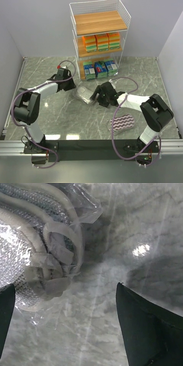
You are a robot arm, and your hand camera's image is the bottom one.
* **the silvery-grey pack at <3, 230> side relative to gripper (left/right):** Left
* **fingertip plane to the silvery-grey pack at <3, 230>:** 17 mm
